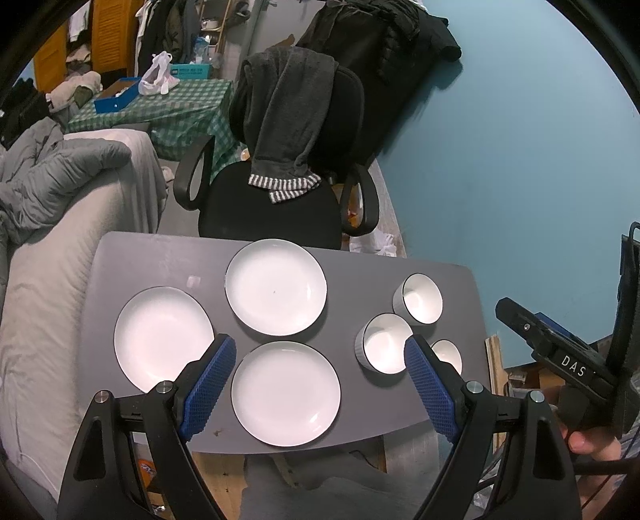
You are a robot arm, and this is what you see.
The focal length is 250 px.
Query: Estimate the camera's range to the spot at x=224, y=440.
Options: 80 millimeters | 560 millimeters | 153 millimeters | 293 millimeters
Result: 293 millimeters
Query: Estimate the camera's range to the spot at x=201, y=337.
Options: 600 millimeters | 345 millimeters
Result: 345 millimeters
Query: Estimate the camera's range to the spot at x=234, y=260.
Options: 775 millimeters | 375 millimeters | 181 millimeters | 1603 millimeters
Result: 375 millimeters
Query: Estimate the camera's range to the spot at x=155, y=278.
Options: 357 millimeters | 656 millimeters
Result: 357 millimeters
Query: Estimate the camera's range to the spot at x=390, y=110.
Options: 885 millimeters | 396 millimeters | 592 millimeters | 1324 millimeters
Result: 885 millimeters
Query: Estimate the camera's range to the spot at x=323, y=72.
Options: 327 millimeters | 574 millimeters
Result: 574 millimeters
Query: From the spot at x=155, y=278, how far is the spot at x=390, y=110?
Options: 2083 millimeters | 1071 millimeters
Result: 1071 millimeters
